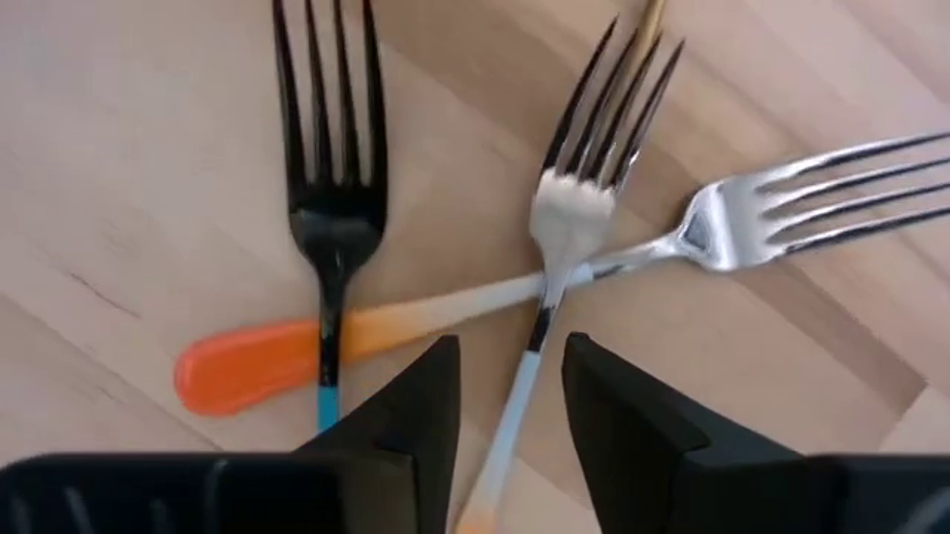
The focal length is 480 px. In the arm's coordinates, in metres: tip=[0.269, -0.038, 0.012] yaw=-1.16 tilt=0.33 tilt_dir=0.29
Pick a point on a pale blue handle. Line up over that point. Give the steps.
Pale blue handle: pixel (517, 396)
Going straight down, the gripper lands at: (506, 334)
Offset right in the image ≈ 0.002 m
Offset up in the image ≈ -0.017 m
Image right, in the arm's axes = (cos(yaw), sin(yaw)) = (cos(-1.16), sin(-1.16)) = (0.399, -0.917)
Image up, in the arm's axes = (-sin(yaw), cos(yaw)) = (0.917, 0.399)
Move = offset right * image right + offset up * image up = 0.002 * (0.399, -0.917) + (-0.017) * (0.917, 0.399) = (-0.015, -0.009) m
Target = tip + move = (0.269, -0.038) + (-0.015, -0.009) = (0.254, -0.047) m
Distance to move = sqrt((-0.015)^2 + (-0.009)^2) = 0.017 m
Already lined up (within 0.02 m)? 0.017 < 0.02, so yes
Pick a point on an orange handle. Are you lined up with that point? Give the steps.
Orange handle: pixel (447, 315)
Going straight down, the gripper lands at: (506, 334)
Offset right in the image ≈ -0.016 m
Offset up in the image ≈ 0.006 m
Image right, in the arm's axes = (cos(yaw), sin(yaw)) = (cos(-1.16), sin(-1.16)) = (0.399, -0.917)
Image up, in the arm's axes = (-sin(yaw), cos(yaw)) = (0.917, 0.399)
Move = offset right * image right + offset up * image up = -0.016 * (0.399, -0.917) + 0.006 * (0.917, 0.399) = (-0.001, 0.017) m
Target = tip + move = (0.269, -0.038) + (-0.001, 0.017) = (0.268, -0.021) m
Distance to move = sqrt((-0.001)^2 + 0.017^2) = 0.017 m
Lined up (within 0.02 m)? 0.017 < 0.02, so yes
